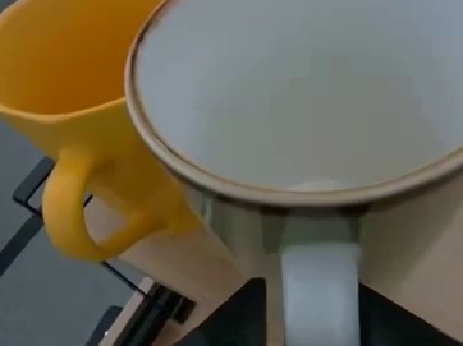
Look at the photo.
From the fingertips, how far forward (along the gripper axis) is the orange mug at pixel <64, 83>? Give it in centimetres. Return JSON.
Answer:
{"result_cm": 8.5}
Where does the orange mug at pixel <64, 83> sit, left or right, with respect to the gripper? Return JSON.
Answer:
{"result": "left"}
